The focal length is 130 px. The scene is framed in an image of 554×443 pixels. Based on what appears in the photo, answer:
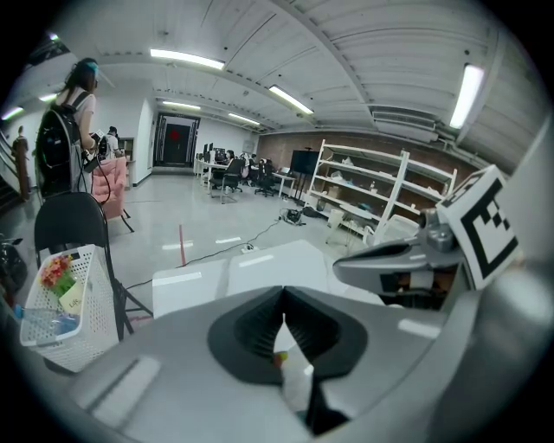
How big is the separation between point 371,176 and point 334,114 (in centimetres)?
202.7

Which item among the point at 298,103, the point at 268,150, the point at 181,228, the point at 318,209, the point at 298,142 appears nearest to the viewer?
the point at 181,228

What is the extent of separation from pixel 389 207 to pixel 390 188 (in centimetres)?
74.8

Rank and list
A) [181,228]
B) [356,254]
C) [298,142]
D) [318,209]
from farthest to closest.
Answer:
[298,142] → [318,209] → [181,228] → [356,254]

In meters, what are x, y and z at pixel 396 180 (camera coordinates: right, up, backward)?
(2.166, 0.778, -1.932)

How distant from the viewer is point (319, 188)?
380.7 centimetres

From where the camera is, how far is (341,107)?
242.4 cm

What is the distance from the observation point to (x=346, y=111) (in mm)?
2489

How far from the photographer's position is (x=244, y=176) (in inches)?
149.56

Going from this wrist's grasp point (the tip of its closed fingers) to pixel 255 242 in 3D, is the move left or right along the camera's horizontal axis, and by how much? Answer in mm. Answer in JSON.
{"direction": "left", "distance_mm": 328}

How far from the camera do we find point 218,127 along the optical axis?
446.2cm

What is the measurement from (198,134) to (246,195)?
12.309 ft

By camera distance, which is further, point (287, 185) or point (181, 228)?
point (287, 185)

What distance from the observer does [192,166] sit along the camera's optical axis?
491.1 centimetres

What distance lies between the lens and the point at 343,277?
138 millimetres

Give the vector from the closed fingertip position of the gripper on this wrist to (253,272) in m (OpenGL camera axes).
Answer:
(-0.145, -0.200, -0.499)

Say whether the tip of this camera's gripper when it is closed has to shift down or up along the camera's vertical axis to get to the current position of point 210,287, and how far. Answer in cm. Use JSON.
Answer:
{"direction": "down", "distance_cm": 21.9}

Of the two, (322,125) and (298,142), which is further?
(298,142)

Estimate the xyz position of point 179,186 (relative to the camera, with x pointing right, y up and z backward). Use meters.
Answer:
(-2.810, 0.973, -3.017)

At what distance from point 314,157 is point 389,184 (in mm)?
2164

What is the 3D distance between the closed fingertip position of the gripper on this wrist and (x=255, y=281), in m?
0.522

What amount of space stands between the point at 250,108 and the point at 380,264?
5446mm

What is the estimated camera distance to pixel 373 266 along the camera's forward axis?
0.107 m

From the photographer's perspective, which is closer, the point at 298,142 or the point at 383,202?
the point at 383,202

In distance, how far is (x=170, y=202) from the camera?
200.7 cm

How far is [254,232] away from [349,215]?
246.1cm

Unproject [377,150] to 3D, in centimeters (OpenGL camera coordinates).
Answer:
(241.2, 178.9, -257.7)
